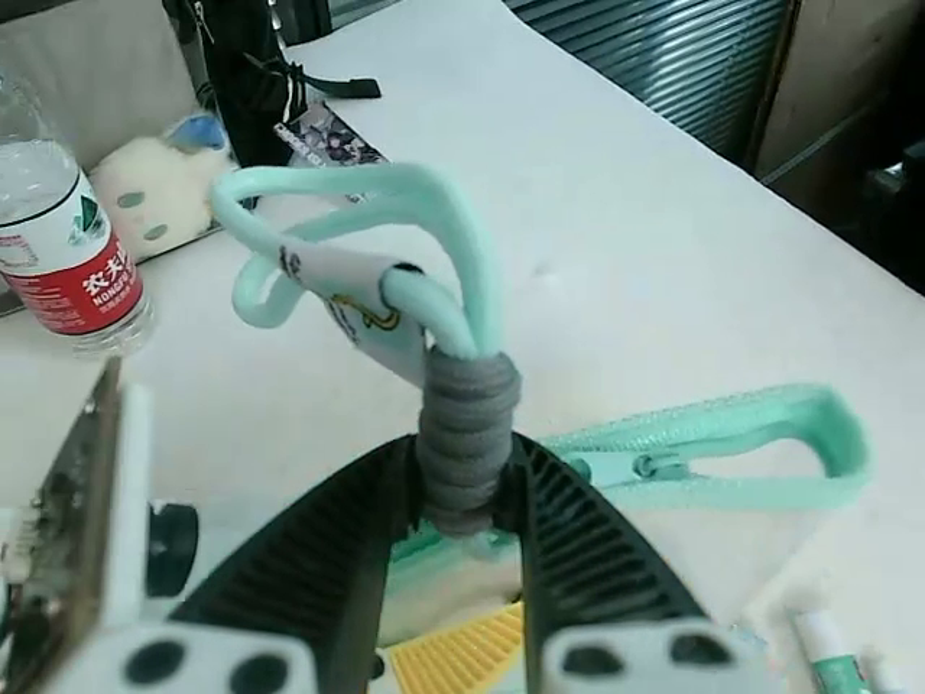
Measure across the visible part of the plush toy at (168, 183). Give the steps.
Physical span: about 7.6 cm
Endpoints: (149, 138), (192, 239)
Apparent span = sqrt((192 - 149)^2 + (239 - 138)^2) = 110 px
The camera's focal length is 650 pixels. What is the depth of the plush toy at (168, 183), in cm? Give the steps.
Distance = focal length * physical span / apparent span = 650 * 7.6 / 110 = 44.9 cm
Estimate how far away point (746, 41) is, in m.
1.015
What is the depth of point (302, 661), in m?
0.073
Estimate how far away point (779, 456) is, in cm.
39.2
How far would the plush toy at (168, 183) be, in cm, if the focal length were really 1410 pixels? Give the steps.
Distance = focal length * physical span / apparent span = 1410 * 7.6 / 110 = 97.4 cm
